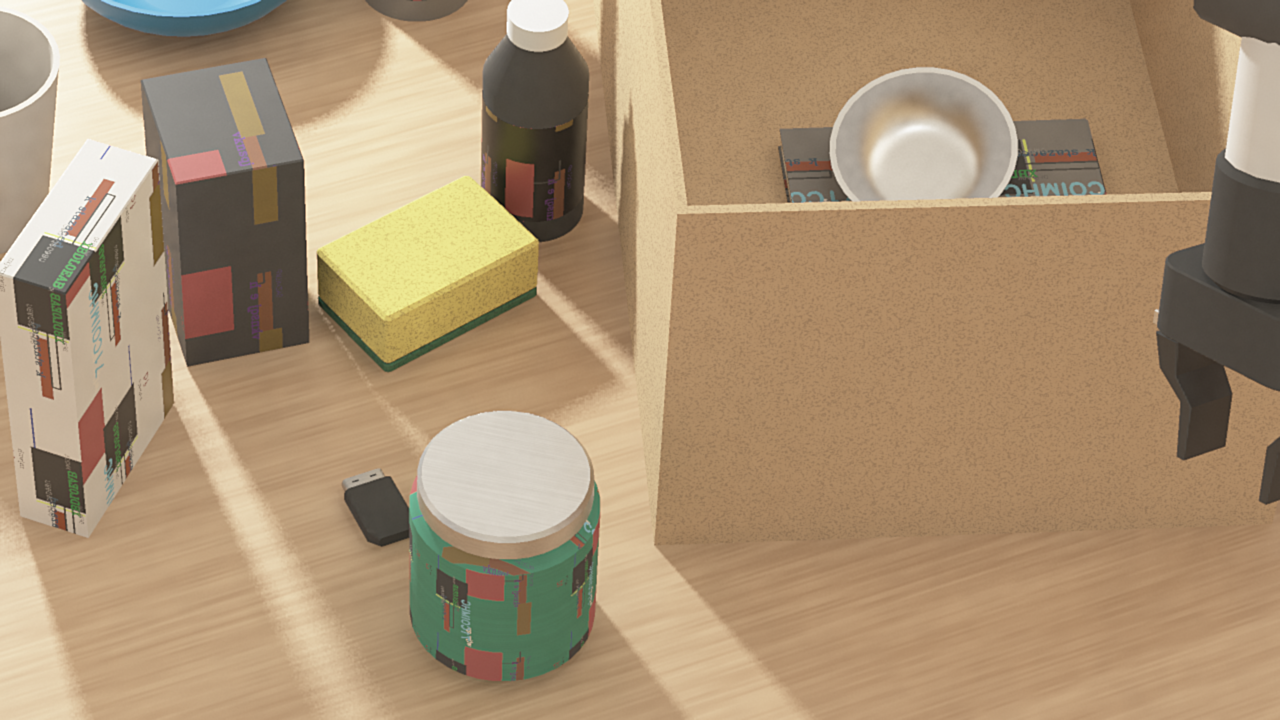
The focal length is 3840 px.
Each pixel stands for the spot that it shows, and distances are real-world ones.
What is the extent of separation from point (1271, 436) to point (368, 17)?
0.57 meters

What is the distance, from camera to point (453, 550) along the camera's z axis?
1.71 m

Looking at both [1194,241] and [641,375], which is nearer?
[1194,241]

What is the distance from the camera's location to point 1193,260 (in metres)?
1.43

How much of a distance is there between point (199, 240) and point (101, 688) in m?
0.23

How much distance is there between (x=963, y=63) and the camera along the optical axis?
2.07 metres

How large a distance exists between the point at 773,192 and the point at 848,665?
12.36 inches

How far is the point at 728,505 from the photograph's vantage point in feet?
5.95

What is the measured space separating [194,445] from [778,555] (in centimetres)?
28.8

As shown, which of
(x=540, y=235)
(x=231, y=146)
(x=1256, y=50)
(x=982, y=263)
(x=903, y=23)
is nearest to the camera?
(x=1256, y=50)

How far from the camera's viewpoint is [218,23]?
202.4 cm

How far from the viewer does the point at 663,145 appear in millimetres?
1723

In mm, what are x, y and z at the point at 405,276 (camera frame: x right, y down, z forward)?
(-116, -41, 1891)

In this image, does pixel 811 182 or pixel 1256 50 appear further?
pixel 811 182

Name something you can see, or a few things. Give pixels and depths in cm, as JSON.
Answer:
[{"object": "sponge", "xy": [427, 273], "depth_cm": 189.3}, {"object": "bowl", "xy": [923, 139], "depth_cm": 198.7}]

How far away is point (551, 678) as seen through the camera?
1.77 meters

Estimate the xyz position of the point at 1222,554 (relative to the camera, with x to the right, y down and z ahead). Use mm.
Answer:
(279, 93, 1840)

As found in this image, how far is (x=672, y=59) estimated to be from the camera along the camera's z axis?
2064mm
